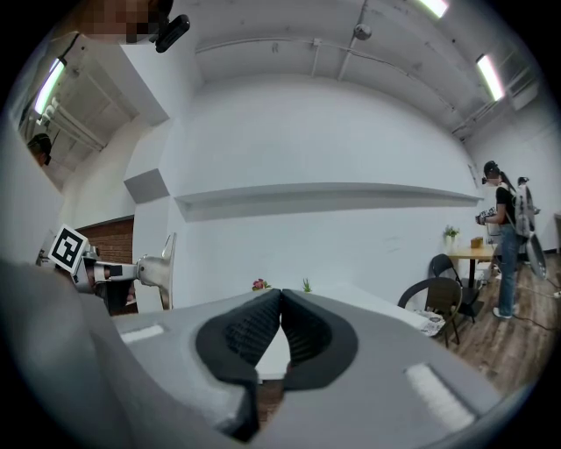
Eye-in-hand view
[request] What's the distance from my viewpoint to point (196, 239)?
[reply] By my estimate, point (196, 239) is 88.3 cm from the camera.
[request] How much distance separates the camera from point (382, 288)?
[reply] The picture puts point (382, 288) at a depth of 87.0 cm.
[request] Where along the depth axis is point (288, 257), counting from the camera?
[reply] Point (288, 257) lies at roughly 89.1 cm from the camera.
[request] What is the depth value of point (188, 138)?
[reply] From the viewpoint of this photo, point (188, 138) is 86.4 cm away.
